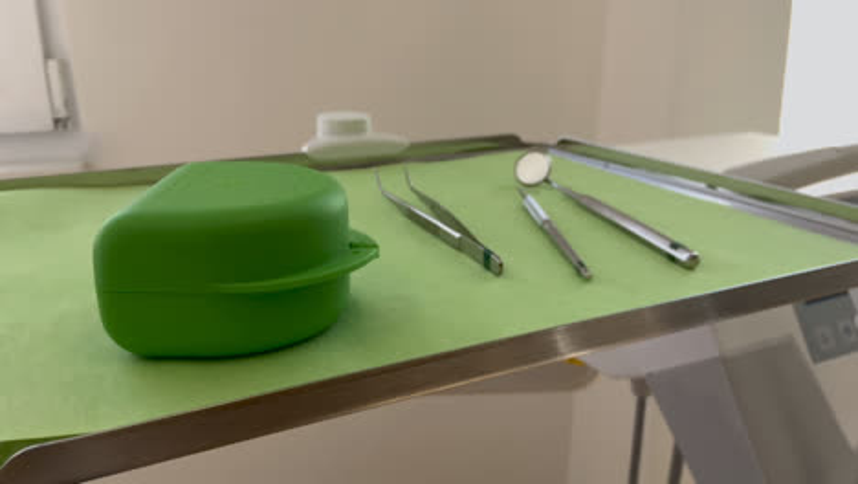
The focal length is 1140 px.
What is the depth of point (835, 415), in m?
0.53
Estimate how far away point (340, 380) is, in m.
0.34
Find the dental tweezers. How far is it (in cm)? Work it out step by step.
Location: (444, 226)
Endpoints: (376, 175), (503, 270)
Span in the image = sqrt((503 - 376)^2 + (270 - 175)^2) = 159 px
Real span: about 6.0 cm
Distance from the camera = focal length * real span / span in the image = 1140 * 6.0 / 159 = 43.0 cm
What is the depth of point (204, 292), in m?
0.34
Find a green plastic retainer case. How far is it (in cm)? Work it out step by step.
Location: (226, 261)
Endpoints: (98, 290), (365, 235)
Span in the image = sqrt((365 - 98)^2 + (290 - 235)^2) = 273 px
Real span: about 8.3 cm
Distance from the camera = focal length * real span / span in the image = 1140 * 8.3 / 273 = 34.7 cm
